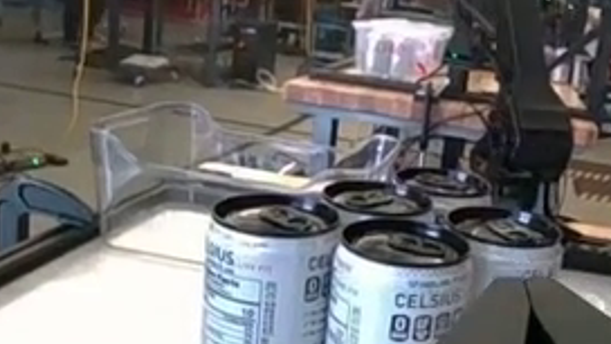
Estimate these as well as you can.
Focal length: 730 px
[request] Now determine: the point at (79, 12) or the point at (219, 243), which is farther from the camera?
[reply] the point at (79, 12)
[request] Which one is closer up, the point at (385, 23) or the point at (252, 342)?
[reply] the point at (252, 342)
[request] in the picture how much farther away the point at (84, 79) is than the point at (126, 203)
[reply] roughly 4356 millimetres
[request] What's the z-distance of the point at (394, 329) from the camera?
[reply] roughly 285 millimetres
